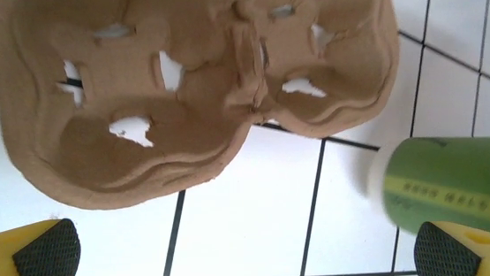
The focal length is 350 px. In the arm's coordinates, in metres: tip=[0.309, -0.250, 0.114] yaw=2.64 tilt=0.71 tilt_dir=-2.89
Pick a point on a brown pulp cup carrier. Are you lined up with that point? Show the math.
Brown pulp cup carrier: at (191, 72)
Where the gripper would land if lowered vertically: (168, 192)
Offset right in the image ≈ 0.027 m
Offset up in the image ≈ 0.055 m
Image right, in the arm's axes = (cos(yaw), sin(yaw)) = (cos(2.64), sin(2.64)) = (-0.877, 0.481)
Image up, in the arm's axes = (-sin(yaw), cos(yaw)) = (-0.481, -0.877)
Move = offset right * image right + offset up * image up = 0.027 * (-0.877, 0.481) + 0.055 * (-0.481, -0.877) = (-0.050, -0.035) m
Goal = tip + move = (0.309, -0.250) + (-0.050, -0.035) = (0.259, -0.285) m
Length of the move = sqrt((-0.050)^2 + (-0.035)^2) = 0.061 m
Lined up (within 0.02 m)? 0.061 >= 0.02, so no
